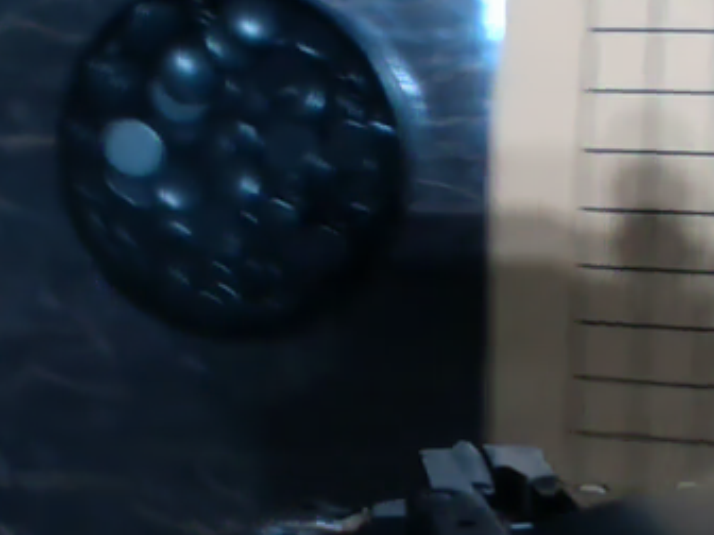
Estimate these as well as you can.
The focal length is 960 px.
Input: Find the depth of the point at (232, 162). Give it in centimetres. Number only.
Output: 35.1
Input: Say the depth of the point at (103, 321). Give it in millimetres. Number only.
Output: 410
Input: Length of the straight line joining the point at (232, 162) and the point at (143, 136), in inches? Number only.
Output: 1.3
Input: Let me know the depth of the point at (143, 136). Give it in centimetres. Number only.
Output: 34.9
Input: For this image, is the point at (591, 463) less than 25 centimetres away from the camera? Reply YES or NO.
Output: NO
